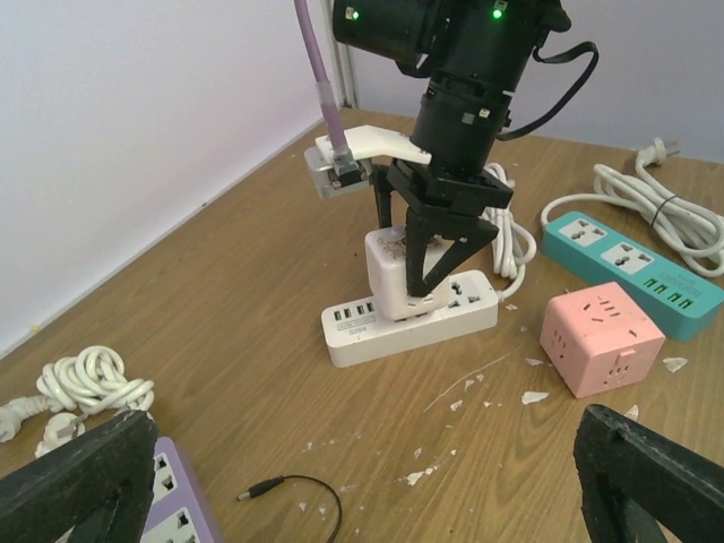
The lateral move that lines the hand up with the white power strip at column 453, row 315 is eight centimetres right.
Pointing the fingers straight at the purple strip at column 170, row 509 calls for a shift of thirteen centimetres left and twenty centimetres down.
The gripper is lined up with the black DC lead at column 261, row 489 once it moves seven centimetres left and twenty-one centimetres down.
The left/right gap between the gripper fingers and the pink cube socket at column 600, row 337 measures seventeen centimetres right.
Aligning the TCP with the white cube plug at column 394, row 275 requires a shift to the right.
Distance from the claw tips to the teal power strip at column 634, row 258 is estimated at forty centimetres.
